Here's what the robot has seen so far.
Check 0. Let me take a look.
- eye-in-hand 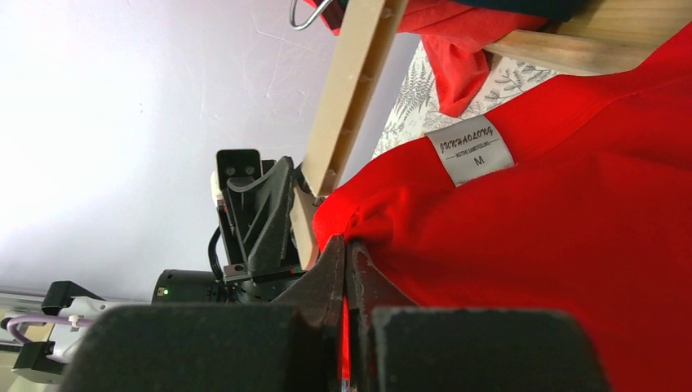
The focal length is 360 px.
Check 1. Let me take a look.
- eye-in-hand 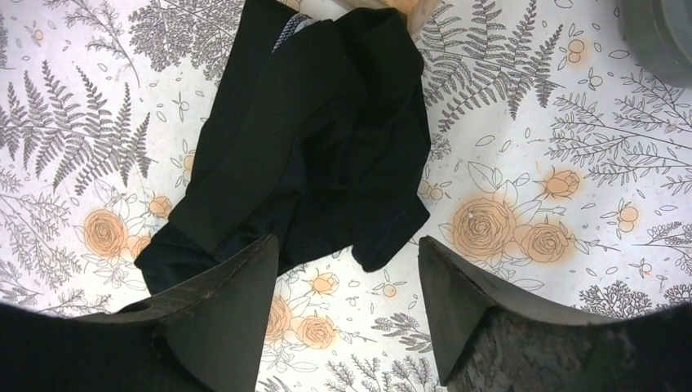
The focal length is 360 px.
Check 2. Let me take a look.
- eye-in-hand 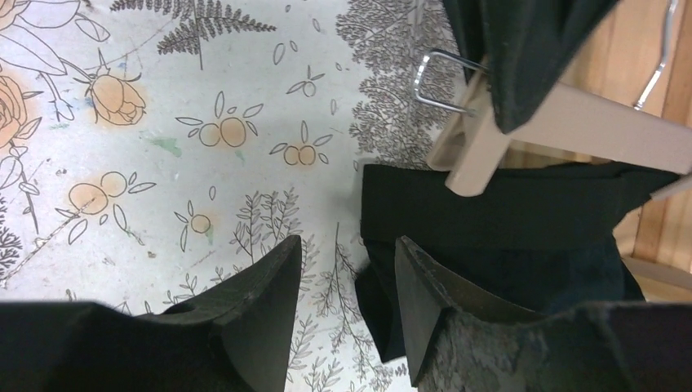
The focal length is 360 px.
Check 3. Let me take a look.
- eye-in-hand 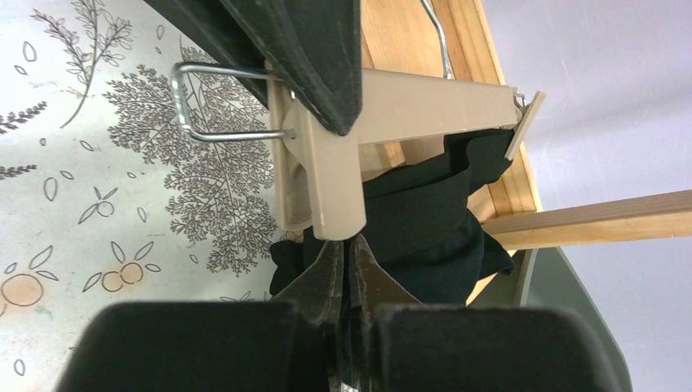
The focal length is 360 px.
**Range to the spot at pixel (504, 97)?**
235 mm

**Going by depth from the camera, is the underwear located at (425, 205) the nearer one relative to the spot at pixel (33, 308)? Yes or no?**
no

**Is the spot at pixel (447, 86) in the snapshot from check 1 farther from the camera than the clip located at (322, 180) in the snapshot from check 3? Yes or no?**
yes

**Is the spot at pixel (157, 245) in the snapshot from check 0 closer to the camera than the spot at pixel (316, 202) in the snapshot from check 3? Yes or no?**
no

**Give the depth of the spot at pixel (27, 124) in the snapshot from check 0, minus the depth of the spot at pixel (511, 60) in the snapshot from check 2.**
463 mm

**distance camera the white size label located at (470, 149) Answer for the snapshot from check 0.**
163 mm

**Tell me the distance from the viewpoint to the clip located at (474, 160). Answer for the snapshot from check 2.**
147 mm

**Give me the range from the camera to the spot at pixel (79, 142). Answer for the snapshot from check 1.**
276 mm

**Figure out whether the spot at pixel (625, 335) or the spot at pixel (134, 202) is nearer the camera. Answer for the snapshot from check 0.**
the spot at pixel (625, 335)

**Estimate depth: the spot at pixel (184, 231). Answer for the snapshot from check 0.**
721 mm

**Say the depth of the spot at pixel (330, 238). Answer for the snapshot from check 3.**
105 mm

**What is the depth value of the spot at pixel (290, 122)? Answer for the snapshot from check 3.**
106 mm

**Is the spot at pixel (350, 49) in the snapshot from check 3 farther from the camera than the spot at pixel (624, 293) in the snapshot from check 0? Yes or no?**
no

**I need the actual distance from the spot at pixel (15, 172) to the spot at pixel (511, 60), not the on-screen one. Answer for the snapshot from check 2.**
174 mm

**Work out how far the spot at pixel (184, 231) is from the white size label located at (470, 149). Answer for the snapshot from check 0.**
688 mm

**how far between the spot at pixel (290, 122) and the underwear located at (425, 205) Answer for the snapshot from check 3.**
106 mm

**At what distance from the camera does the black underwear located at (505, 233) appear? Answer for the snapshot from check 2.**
183 mm

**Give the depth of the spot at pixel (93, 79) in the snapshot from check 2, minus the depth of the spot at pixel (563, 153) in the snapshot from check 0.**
-22 mm

